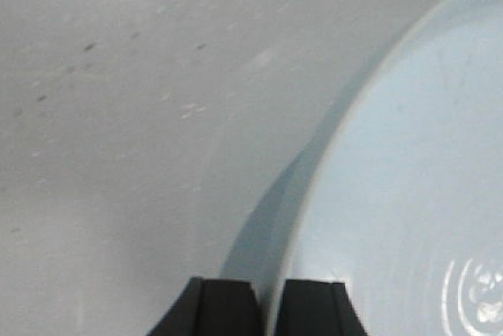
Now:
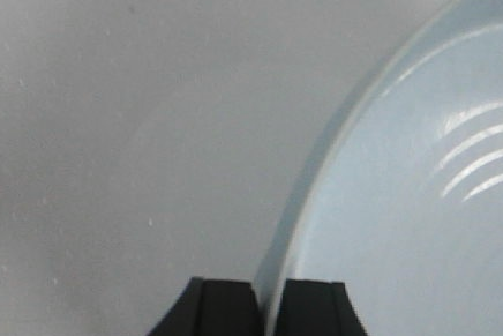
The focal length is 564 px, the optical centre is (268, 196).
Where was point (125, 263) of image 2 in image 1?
out of view
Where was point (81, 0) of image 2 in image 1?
out of view
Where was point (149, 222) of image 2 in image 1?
out of view
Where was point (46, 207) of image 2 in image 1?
out of view
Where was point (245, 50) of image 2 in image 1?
out of view
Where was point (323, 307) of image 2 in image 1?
on the gripper
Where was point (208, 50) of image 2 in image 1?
out of view
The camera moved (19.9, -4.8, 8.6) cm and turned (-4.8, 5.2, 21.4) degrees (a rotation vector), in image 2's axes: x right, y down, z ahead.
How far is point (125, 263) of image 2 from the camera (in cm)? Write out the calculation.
Match in image 1: out of view, so can't triangulate
Depth by eye: about 17.7 cm
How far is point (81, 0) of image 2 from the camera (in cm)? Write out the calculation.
Match in image 1: out of view, so can't triangulate
Depth by eye: about 16.9 cm
